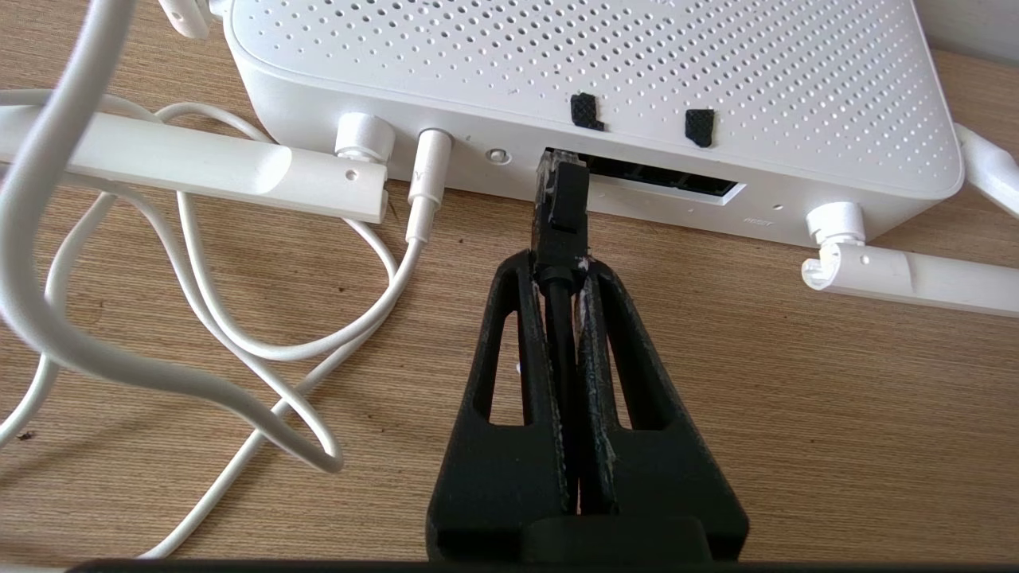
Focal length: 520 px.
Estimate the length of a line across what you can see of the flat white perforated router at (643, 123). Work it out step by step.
Real size ~ 17.9 cm
Edges: (261, 123), (953, 123)
Size in the image = 953 - 261 = 692 px
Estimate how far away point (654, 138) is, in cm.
11.7
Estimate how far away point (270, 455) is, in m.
0.11
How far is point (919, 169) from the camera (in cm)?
12.9
